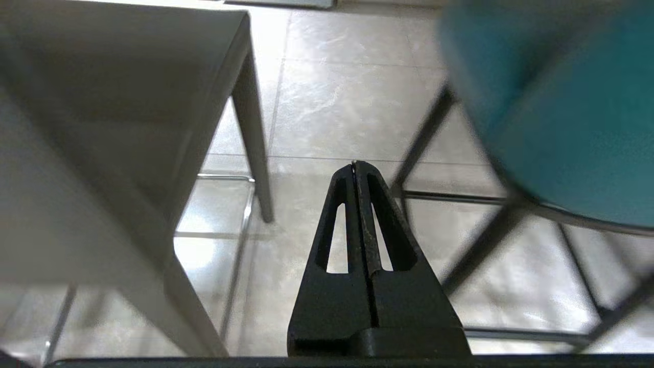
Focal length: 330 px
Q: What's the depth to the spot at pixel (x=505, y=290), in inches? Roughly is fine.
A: 33
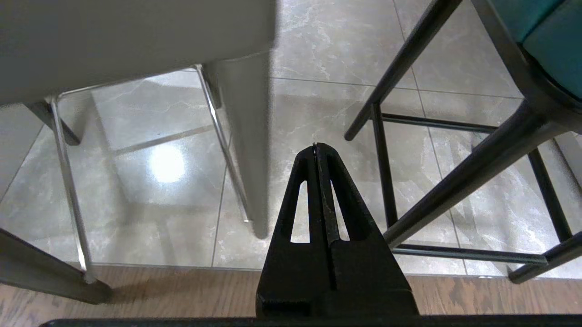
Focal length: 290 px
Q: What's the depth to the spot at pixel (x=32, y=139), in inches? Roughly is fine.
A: 29
